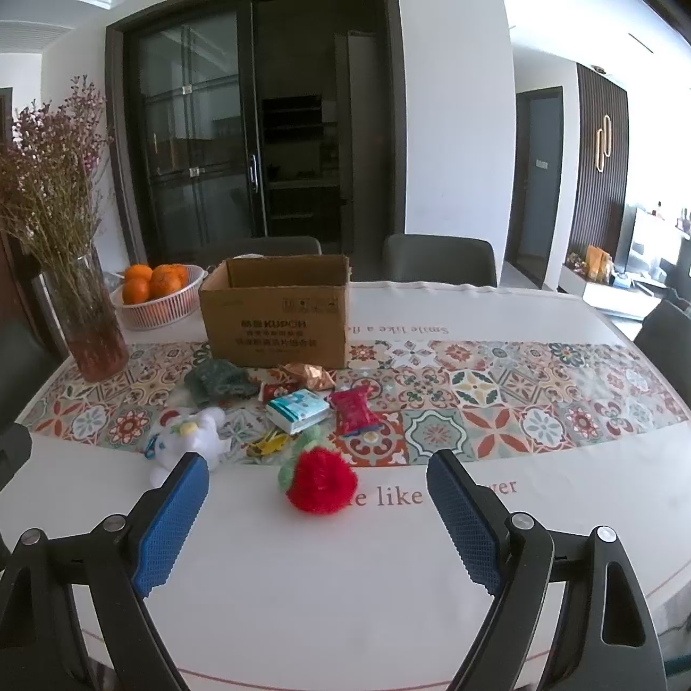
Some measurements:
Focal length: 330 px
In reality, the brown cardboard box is twenty-three centimetres wide.
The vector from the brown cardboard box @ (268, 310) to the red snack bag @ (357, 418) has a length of twenty-one centimetres.
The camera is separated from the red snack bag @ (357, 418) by forty-four centimetres.
